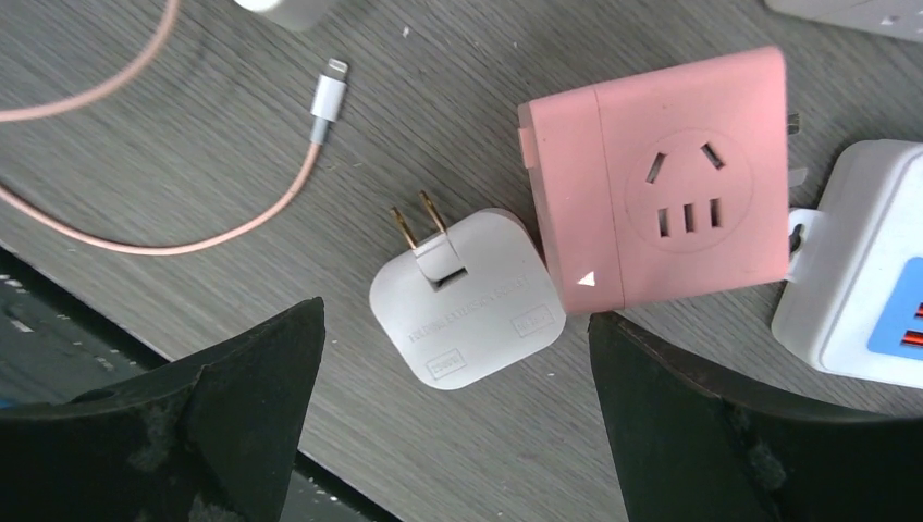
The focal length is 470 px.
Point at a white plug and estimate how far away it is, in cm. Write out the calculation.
Location: (847, 321)
Opposite edges: (847, 149), (847, 375)
Size in pixels = 375 - 149 = 226 px
Physical size ≈ 7.7 cm
Depth = focal length · physical size / size in pixels = 470 · 7.7 / 226 = 16.0 cm
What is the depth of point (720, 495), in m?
0.073
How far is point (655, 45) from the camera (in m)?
0.160
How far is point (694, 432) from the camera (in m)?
0.081
